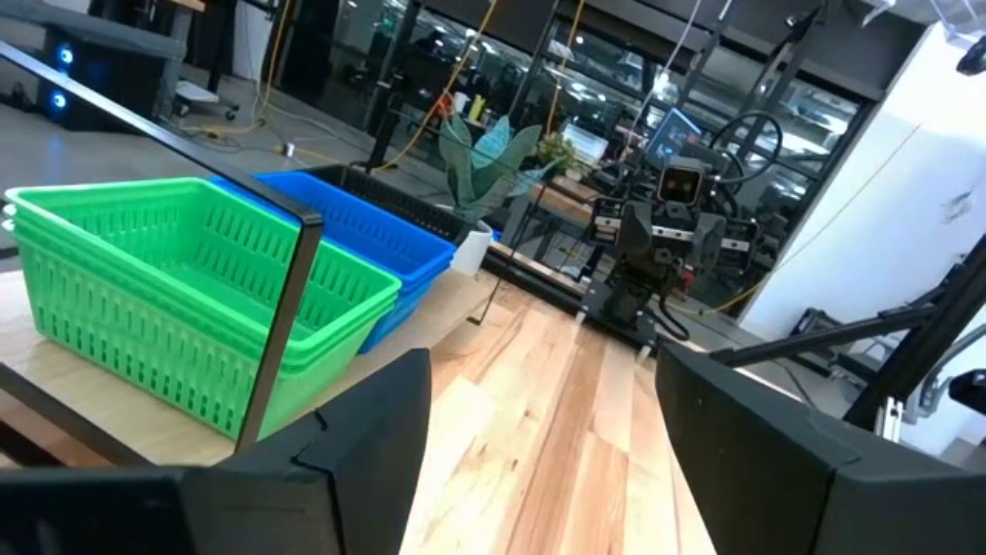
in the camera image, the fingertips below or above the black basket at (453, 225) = below
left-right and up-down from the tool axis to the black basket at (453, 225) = 6.0 centimeters to the left, 7.2 centimeters down
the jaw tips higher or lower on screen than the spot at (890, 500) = higher
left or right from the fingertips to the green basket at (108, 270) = left
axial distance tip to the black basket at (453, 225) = 43.5 centimeters
